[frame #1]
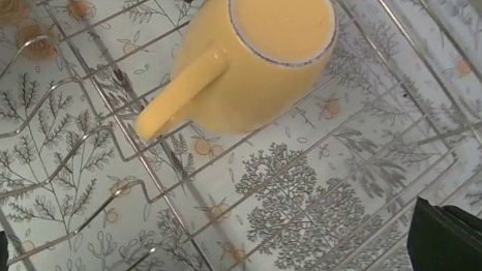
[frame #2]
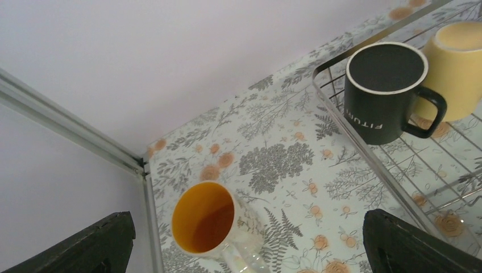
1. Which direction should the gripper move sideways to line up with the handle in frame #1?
Left
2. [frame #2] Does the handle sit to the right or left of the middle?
Right
